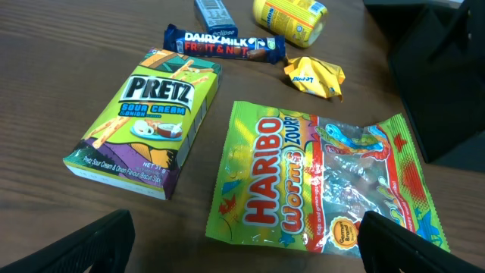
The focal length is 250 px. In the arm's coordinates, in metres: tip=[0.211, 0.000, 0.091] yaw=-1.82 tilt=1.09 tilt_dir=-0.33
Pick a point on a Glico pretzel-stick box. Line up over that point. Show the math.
Glico pretzel-stick box: at (129, 155)
Where the gripper would land: (221, 266)
Gap right in the picture ≈ -0.076 m
Gap up in the picture ≈ 0.068 m
Picture right, in the arm's axes = (cos(yaw), sin(yaw)) = (cos(-1.82), sin(-1.82)) = (-0.247, -0.969)
Picture up, in the arm's axes = (-sin(yaw), cos(yaw)) = (0.969, -0.247)
Move = gap right · picture right + gap up · picture up = -0.076 · (-0.247, -0.969) + 0.068 · (0.969, -0.247) = (0.085, 0.057) m
New position = tip + move = (0.211, 0.000) + (0.085, 0.057) = (0.296, 0.057) m
Distance to move = √(0.085² + 0.057²) = 0.102 m
Lined up already (within 0.02 m)? 0.102 ≥ 0.02, so no
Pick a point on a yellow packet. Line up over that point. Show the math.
Yellow packet: at (317, 76)
Where the gripper would land: (221, 266)
Gap right in the picture ≈ 0.094 m
Gap up in the picture ≈ 0.189 m
Picture right, in the arm's axes = (cos(yaw), sin(yaw)) = (cos(-1.82), sin(-1.82)) = (-0.247, -0.969)
Picture up, in the arm's axes = (-sin(yaw), cos(yaw)) = (0.969, -0.247)
Move = gap right · picture right + gap up · picture up = 0.094 · (-0.247, -0.969) + 0.189 · (0.969, -0.247) = (0.160, -0.138) m
New position = tip + move = (0.211, 0.000) + (0.160, -0.138) = (0.371, -0.138) m
Distance to move = √(0.160² + (-0.138)²) = 0.211 m
Lined up already (within 0.02 m)? 0.211 ≥ 0.02, so no
